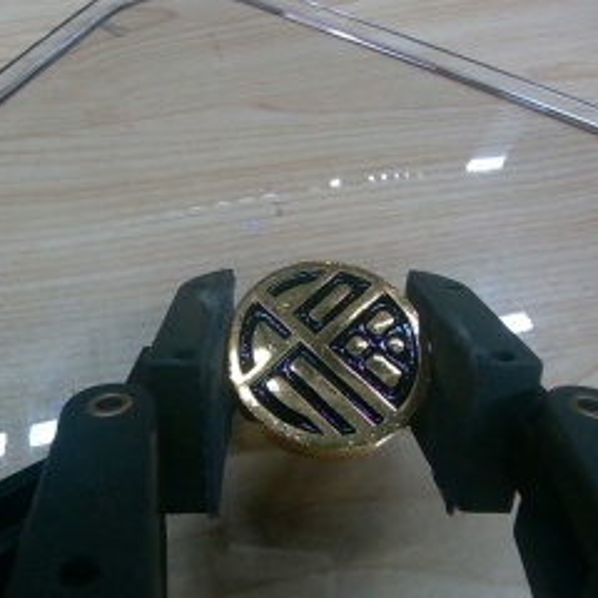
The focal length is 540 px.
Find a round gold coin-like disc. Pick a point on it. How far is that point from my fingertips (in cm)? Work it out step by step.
Where the fingertips would meet: at (315, 335), depth ≈ 11.4 cm
Round gold coin-like disc: at (325, 350), depth ≈ 7.7 cm
Forward = object depth - fingertip depth = 7.7 - 11.4 = -3.7 cm
Right of the fingertips ≈ -0.2 cm
Down from the fingertips ≈ 0.0 cm
Distance = sqrt(forward^2 + right^2 + down^2) = sqrt((-3.7)^2 + (-0.2)^2 + 0.0^2) = 3.7 cm
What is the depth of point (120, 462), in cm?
6.1
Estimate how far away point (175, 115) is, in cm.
15.8
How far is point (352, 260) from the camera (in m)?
0.135
